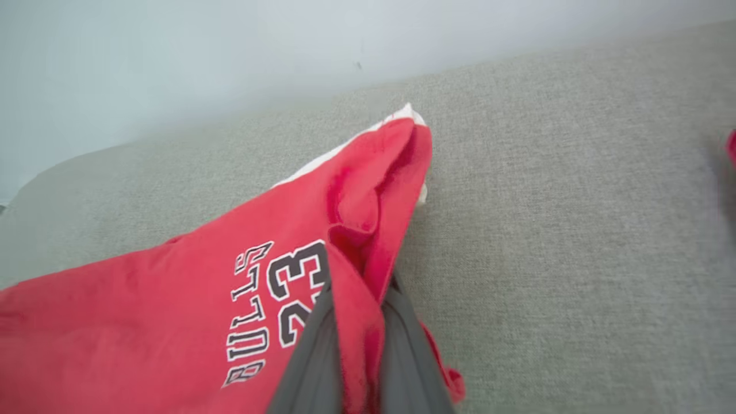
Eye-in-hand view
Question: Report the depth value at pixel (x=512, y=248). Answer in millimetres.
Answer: Roughly 138 mm from the viewpoint.

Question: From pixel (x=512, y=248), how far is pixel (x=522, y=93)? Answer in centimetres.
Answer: It's about 11.2 cm.

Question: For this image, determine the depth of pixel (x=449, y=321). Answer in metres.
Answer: 0.131 m from the camera.

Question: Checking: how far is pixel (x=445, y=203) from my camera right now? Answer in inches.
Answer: Around 6.3 in.

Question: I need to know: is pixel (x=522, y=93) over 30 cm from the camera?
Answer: Nope

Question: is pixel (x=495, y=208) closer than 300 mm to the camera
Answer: Yep

